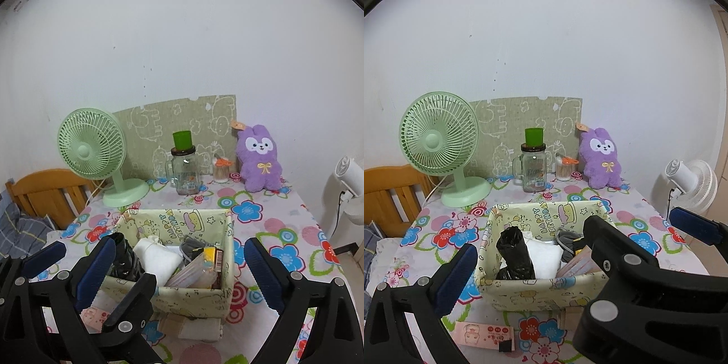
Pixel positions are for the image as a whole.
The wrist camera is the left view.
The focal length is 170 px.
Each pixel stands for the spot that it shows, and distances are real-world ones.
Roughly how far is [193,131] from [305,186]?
1.763ft

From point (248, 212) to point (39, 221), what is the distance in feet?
3.550

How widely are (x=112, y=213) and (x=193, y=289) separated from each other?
0.405 metres

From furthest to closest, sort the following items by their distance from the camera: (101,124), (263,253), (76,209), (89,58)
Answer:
(76,209) → (89,58) → (101,124) → (263,253)

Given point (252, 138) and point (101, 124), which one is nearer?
point (101, 124)

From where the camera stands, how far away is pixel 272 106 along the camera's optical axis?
501 mm

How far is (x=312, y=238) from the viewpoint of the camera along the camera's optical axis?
28.5 cm

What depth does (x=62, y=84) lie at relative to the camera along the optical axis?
513 millimetres

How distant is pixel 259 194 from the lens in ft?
1.542

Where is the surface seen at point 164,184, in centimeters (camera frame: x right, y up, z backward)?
(-6.1, -0.8, -62.0)

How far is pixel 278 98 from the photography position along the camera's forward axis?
483 millimetres

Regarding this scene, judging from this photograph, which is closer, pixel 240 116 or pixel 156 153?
pixel 240 116

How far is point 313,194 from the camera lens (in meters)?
0.624

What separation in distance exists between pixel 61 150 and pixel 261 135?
2.015ft

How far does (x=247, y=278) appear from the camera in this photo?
249mm

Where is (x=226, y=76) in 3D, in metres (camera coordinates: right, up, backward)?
(0.145, 0.350, -0.479)

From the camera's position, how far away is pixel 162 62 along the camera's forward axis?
0.476 meters
